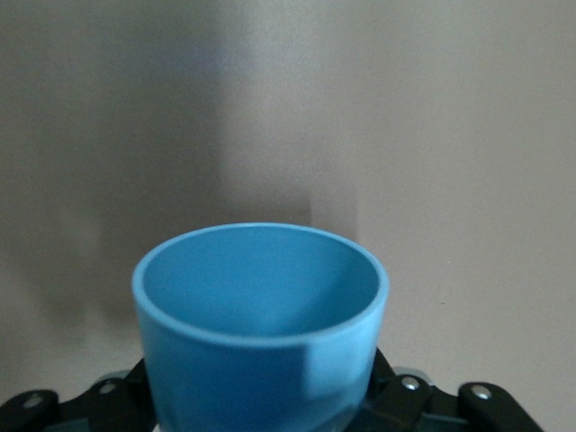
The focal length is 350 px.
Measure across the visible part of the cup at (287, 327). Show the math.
Physical span ~ 6.9 cm
Edges: (139, 327), (379, 327)
Apparent span = 379 - 139 = 240 px
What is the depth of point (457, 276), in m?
0.180
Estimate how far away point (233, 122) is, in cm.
15.3
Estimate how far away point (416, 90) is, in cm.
17.0
